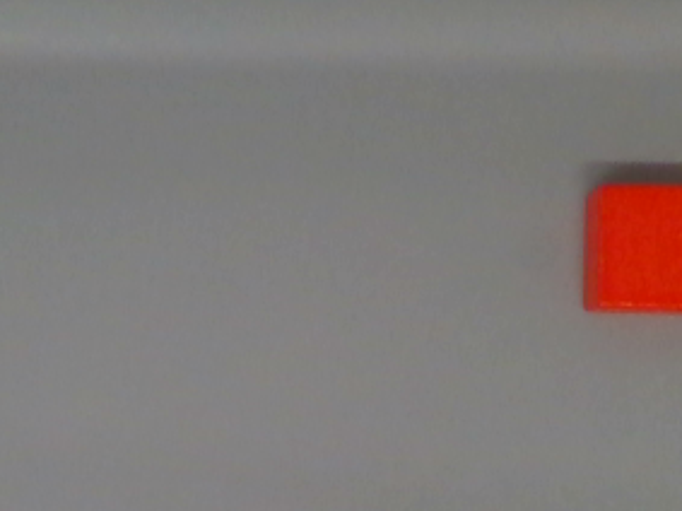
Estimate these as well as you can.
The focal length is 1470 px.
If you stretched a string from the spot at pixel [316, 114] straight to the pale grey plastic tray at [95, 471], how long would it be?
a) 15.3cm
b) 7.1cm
a)
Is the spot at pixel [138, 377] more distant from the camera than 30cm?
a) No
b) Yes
b)
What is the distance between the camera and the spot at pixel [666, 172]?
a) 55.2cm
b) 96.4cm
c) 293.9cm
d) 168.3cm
a)
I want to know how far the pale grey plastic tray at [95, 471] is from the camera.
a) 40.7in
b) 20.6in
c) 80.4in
b)
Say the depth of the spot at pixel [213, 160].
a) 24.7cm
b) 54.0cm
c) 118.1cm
b)
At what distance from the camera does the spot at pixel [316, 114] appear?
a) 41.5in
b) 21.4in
b)
